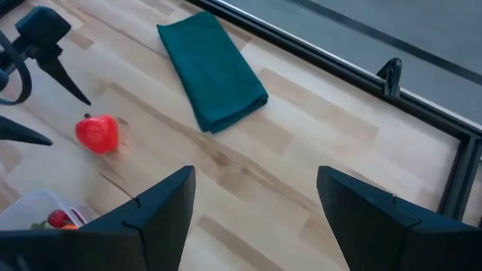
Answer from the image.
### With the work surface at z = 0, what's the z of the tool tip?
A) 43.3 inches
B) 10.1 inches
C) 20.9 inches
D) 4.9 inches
B

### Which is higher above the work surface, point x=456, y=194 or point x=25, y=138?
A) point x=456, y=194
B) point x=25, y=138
B

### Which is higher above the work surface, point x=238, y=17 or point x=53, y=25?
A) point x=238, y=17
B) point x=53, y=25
B

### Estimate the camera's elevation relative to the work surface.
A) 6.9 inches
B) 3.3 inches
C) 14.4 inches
C

